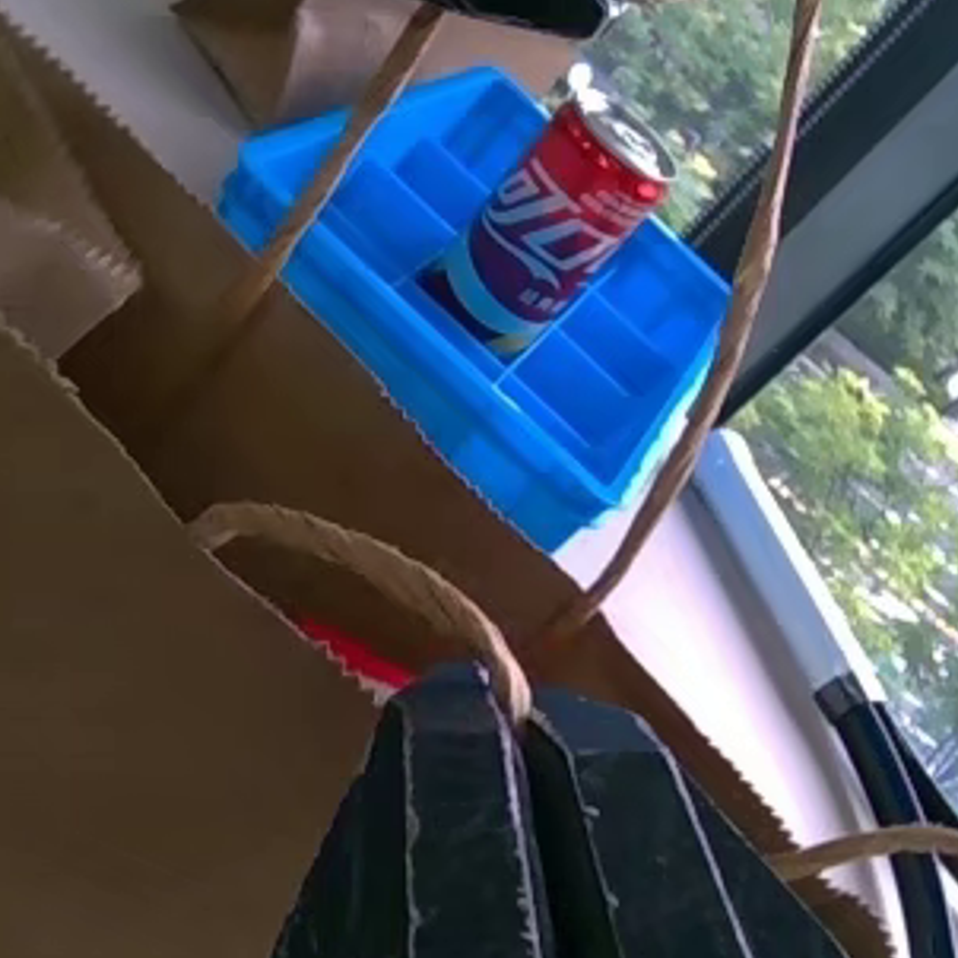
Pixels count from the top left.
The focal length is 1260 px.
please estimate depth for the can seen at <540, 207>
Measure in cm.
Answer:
47.9 cm
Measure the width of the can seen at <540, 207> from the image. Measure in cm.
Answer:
5.0 cm
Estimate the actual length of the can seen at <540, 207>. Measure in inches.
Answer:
4.0 in
